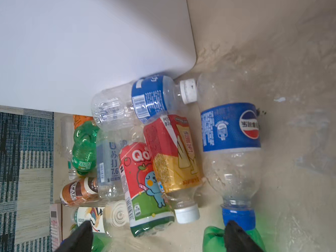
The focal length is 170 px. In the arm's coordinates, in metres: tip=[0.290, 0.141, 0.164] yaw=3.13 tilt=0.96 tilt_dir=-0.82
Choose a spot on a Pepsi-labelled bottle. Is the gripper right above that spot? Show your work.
Pepsi-labelled bottle: pixel (230, 130)
Spot straight below the gripper: (230, 201)
Gap right in the image ≈ 0.010 m
Gap up in the image ≈ 0.063 m
Image right, in the arm's axes = (cos(yaw), sin(yaw)) = (cos(3.13), sin(3.13)) = (-1.000, 0.012)
Image up, in the arm's axes = (-sin(yaw), cos(yaw)) = (-0.012, -1.000)
Move = gap right * image right + gap up * image up = 0.010 * (-1.000, 0.012) + 0.063 * (-0.012, -1.000) = (-0.011, -0.063) m
Goal = tip + move = (0.290, 0.141) + (-0.011, -0.063) = (0.279, 0.078) m
Length of the move = sqrt((-0.011)^2 + (-0.063)^2) = 0.064 m
Lined up (within 0.02 m)? 0.064 >= 0.02, so no
